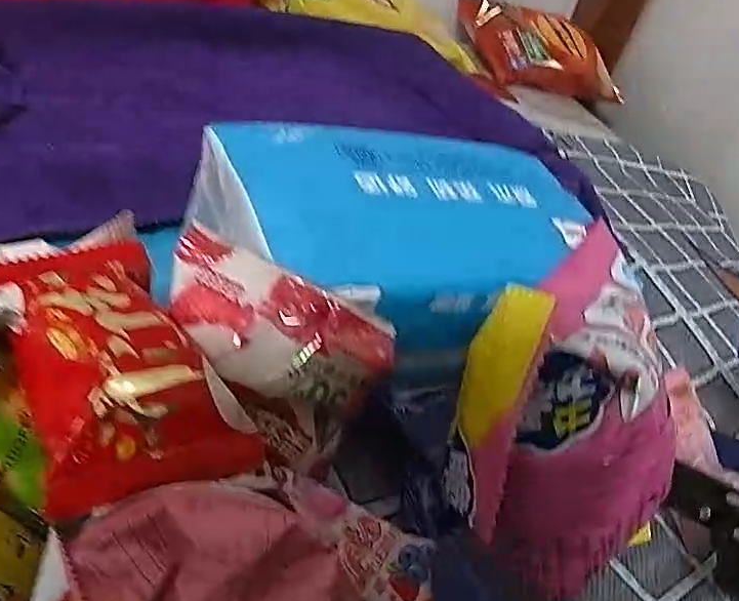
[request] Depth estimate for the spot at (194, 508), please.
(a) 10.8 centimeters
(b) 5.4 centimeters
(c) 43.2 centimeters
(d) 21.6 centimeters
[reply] (a) 10.8 centimeters
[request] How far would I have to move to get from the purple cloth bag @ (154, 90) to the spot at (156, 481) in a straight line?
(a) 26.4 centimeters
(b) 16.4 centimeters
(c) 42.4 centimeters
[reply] (a) 26.4 centimeters
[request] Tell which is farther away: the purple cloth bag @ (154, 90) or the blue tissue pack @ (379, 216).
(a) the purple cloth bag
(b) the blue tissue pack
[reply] (a) the purple cloth bag
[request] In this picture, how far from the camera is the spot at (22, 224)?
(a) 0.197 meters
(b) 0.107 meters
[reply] (a) 0.197 meters
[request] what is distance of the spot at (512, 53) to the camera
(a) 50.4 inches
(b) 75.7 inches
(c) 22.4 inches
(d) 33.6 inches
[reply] (c) 22.4 inches
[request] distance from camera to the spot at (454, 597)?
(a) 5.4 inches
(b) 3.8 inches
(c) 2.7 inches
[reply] (b) 3.8 inches
